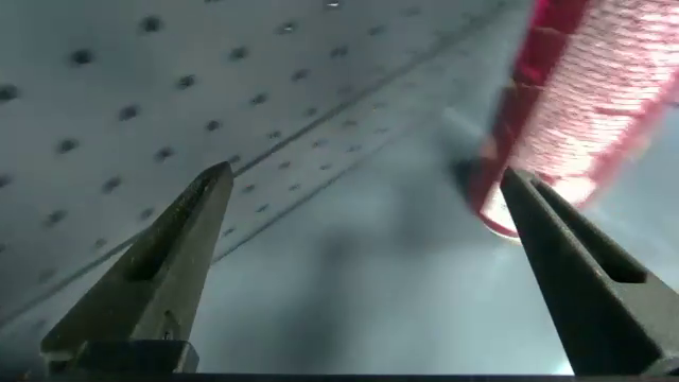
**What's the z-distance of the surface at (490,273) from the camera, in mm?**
196 millimetres

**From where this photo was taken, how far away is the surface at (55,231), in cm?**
14.0 centimetres

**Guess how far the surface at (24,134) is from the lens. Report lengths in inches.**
4.4 inches

